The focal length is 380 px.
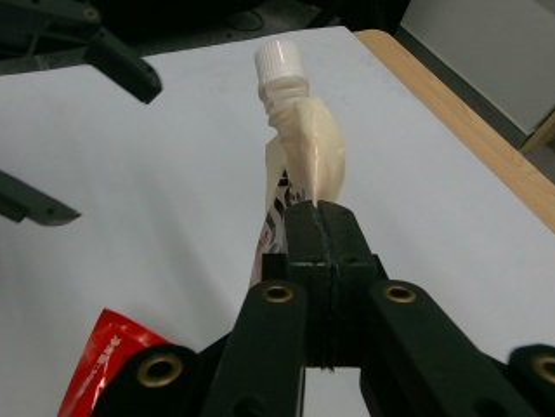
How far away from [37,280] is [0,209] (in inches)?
5.07

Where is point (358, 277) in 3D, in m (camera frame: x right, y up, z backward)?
(0.016, -0.014, -0.077)

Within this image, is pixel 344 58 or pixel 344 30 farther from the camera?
pixel 344 30

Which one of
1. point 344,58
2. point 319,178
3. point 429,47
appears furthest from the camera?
point 429,47

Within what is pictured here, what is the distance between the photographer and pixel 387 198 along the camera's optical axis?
1.166 feet

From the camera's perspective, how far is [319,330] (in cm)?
7.9

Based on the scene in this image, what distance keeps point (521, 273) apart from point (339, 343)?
1.055 feet

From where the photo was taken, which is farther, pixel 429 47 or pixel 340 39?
pixel 429 47

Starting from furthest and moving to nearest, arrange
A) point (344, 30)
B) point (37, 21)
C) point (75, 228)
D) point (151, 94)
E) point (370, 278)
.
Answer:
point (344, 30) > point (75, 228) > point (151, 94) > point (37, 21) > point (370, 278)

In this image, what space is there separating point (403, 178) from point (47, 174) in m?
0.325

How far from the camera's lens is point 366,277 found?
0.252 ft

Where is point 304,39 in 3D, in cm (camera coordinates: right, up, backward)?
(3.6, 22.3, -49.4)

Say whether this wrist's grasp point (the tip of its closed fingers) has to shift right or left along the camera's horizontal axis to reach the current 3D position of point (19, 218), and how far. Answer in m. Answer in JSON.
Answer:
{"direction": "left", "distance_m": 0.122}

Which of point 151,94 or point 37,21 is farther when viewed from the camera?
point 151,94

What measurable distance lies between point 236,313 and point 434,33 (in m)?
1.628

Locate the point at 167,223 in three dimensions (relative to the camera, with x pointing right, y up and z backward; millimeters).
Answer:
(-90, -12, -309)

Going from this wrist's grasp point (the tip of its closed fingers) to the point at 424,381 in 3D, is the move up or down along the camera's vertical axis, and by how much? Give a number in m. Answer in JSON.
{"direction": "down", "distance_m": 0.017}

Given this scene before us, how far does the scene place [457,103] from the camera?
1.615 ft

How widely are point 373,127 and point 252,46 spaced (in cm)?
18.8

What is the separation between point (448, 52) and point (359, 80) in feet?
4.230

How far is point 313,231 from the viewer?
9.0cm

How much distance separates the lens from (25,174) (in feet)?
1.038

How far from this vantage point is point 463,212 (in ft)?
1.178

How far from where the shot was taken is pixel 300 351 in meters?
0.056

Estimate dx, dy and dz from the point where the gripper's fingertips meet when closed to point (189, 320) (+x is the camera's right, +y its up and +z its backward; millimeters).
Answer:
(-72, -72, -154)

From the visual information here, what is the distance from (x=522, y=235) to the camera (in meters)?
0.353

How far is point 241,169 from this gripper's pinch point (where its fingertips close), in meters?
0.248
